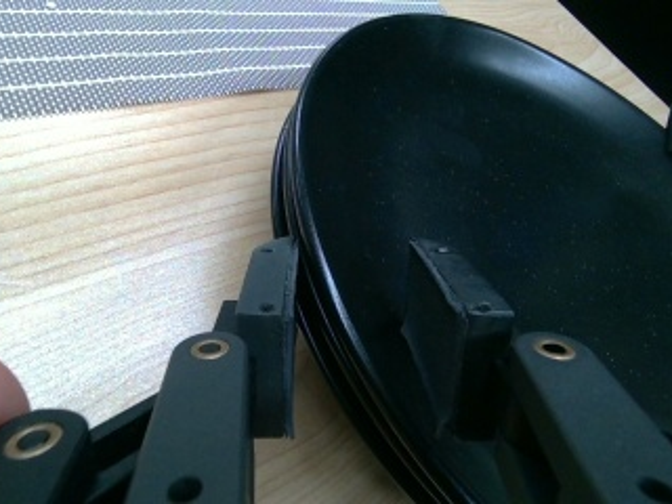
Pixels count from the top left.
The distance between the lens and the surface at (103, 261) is 12.6 cm.
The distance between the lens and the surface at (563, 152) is 20.7 cm.
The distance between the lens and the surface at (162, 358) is 12.0 cm.
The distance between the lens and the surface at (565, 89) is 21.0 cm.
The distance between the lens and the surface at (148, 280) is 12.8 cm.
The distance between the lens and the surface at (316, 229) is 9.4 cm.
